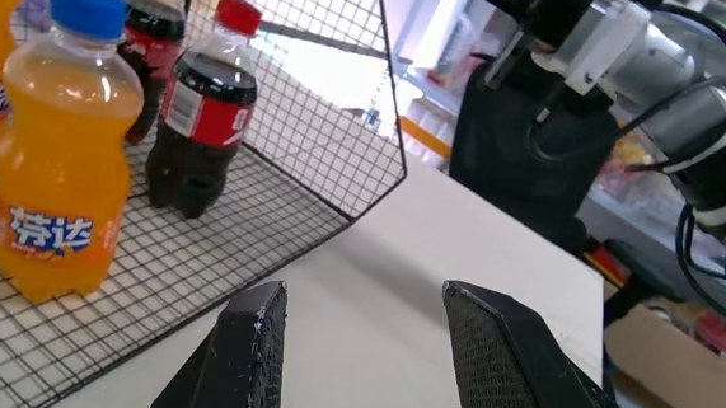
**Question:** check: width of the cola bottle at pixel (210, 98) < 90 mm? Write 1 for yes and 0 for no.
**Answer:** 1

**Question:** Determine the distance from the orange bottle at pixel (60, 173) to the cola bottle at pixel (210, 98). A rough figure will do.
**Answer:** 127 mm

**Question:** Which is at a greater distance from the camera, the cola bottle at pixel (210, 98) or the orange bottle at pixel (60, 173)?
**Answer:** the cola bottle

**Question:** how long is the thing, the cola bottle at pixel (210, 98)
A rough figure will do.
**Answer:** 146 mm

